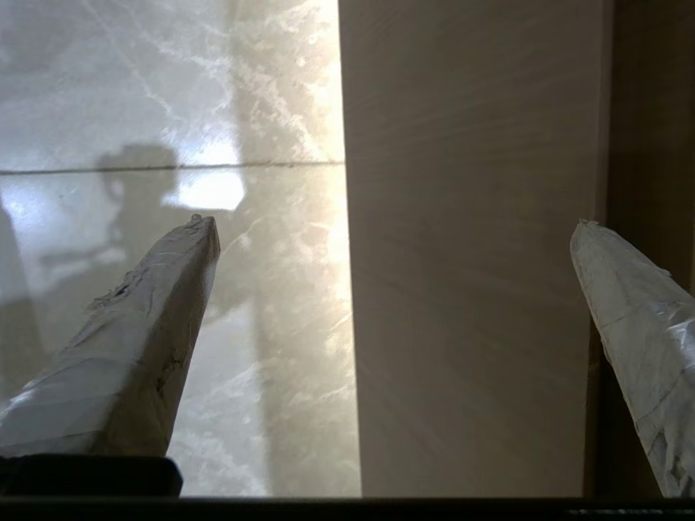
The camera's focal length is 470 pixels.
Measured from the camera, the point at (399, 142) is 27.5 centimetres away.
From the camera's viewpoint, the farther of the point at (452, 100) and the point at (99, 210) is the point at (99, 210).
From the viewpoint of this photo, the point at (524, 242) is 17.7 centimetres away.
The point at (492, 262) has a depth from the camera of 19.7 centimetres.
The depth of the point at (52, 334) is 52.7 centimetres.
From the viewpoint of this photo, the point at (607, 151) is 14.6 centimetres away.
